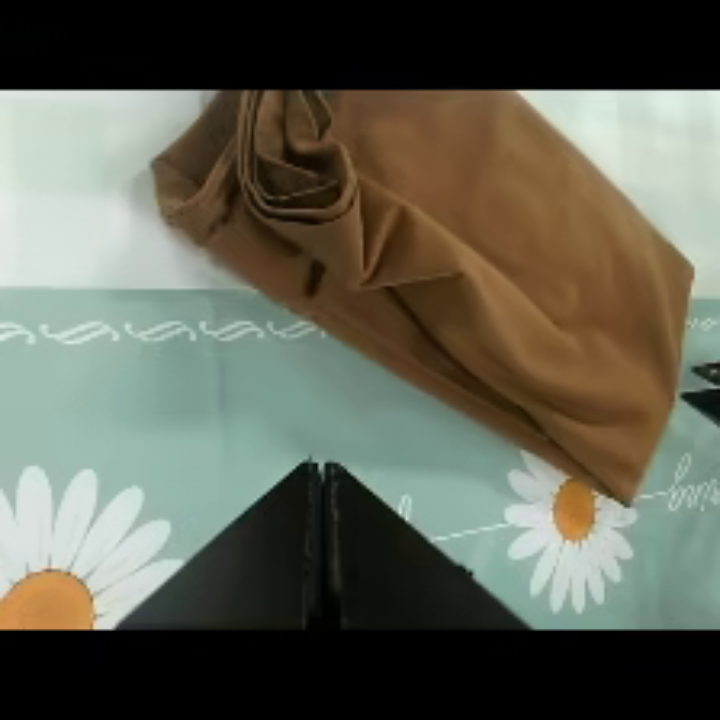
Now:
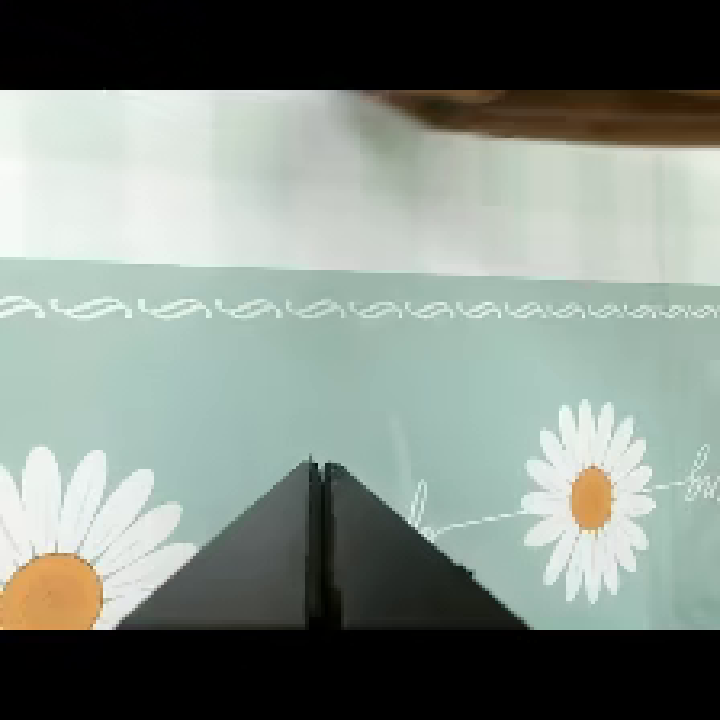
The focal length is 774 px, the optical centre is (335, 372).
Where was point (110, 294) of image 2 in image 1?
[98, 319]
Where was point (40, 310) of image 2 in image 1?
[30, 335]
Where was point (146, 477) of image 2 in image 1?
[135, 494]
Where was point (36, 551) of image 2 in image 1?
[30, 568]
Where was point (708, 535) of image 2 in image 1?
[692, 544]
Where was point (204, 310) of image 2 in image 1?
[188, 332]
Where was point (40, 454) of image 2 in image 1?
[32, 474]
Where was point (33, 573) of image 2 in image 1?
[27, 590]
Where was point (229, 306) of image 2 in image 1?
[213, 329]
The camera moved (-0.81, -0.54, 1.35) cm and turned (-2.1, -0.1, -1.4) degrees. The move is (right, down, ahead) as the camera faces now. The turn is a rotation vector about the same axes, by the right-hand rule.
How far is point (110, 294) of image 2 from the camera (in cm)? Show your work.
Match in image 1: (98, 319)
Lens distortion: small
Corrected for the turn = (98, 319) rotated by (2.1, 0.1, 1.4) degrees = (100, 285)
Shift in x = 100 - 110 = -10 px
Pixels from centre = 100 - 335 = -235 px
Depth = (focal length * move right - pixels from centre * move ahead) / shift = (774 * (-0.81) - (-235) * 1.35) / (-10) = (-626.94 - (-317.25)) / (-10) = -309.69 / (-10) = 31.0 cm
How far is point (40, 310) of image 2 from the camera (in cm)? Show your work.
Match in image 1: (30, 335)
Lens distortion: small
Corrected for the turn = (30, 335) rotated by (2.1, 0.1, 1.4) degrees = (32, 299)
Shift in y = 299 - 310 = -11 px
Pixels from centre = 299 - 372 = -73 px
Depth = (focal length * move down - pixels from centre * move ahead) / shift = (774 * (-0.54) - (-73) * 1.35) / (-11) = (-417.96 - (-98.55)) / (-11) = -319.41 / (-11) = 29.0 cm
